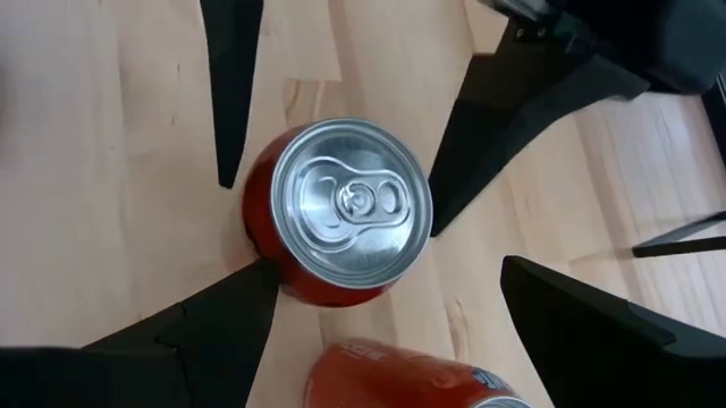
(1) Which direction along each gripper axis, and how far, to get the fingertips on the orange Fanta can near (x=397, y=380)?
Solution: 0.4 centimeters to the right / 6.0 centimeters down / 1.6 centimeters forward
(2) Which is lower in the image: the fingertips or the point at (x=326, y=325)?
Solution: The point at (x=326, y=325)
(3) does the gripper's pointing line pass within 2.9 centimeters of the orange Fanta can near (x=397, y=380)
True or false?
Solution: False
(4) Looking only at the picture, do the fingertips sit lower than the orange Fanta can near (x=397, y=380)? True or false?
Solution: False
